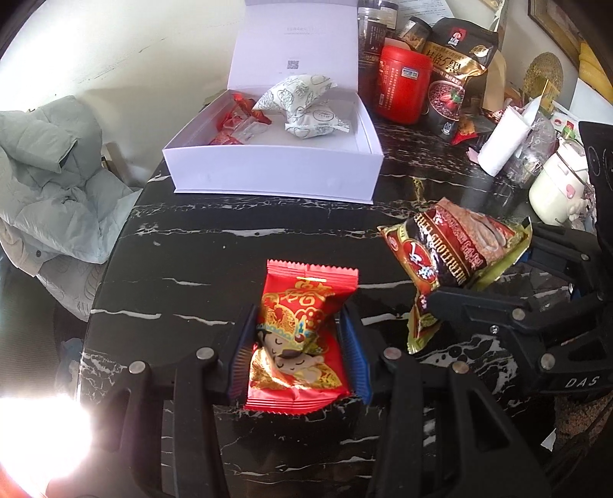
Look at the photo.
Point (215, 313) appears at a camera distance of 6.5 in.
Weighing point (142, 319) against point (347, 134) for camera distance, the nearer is point (142, 319).
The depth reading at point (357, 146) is 12.1 in.
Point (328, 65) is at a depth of 12.4 in.
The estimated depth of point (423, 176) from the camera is 11.1 in.
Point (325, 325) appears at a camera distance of 4.2 in.
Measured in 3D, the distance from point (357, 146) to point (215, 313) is 11.0 in.
